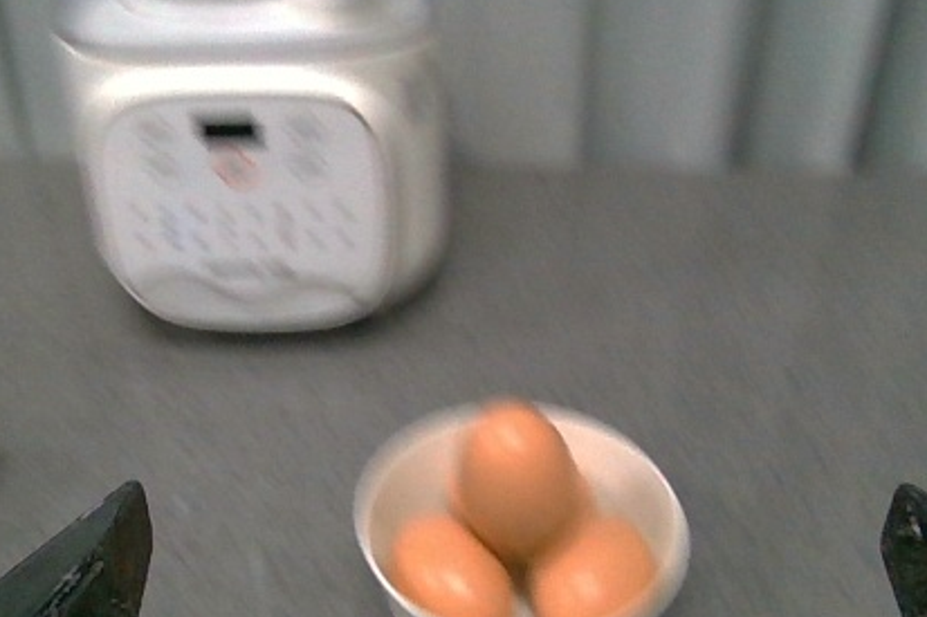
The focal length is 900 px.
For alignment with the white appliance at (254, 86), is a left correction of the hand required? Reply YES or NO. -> YES
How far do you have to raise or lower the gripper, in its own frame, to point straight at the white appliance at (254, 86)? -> down by 2.0 inches
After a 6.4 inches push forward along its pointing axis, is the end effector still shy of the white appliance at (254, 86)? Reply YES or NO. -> YES
